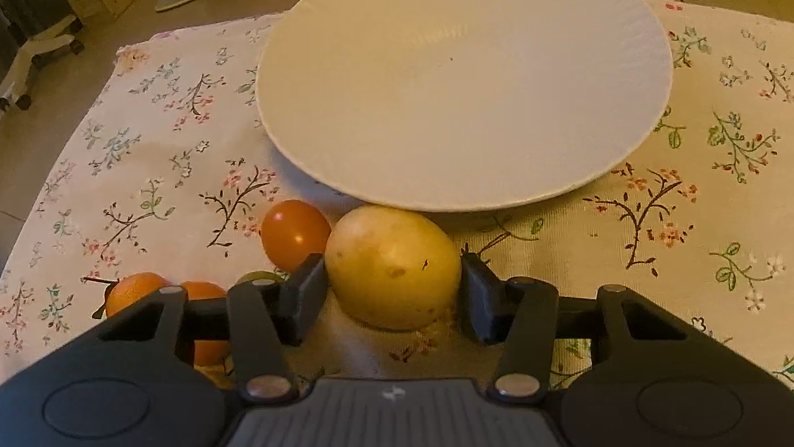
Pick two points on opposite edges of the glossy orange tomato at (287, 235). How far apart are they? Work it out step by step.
True size ≈ 3.1 cm
Opposite edges: (264, 251), (322, 213)
Size in pixels = √((322 − 264)² + (251 − 213)²) = 69 px
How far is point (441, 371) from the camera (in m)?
0.147
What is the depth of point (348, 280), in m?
0.126
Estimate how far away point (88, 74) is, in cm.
112.1
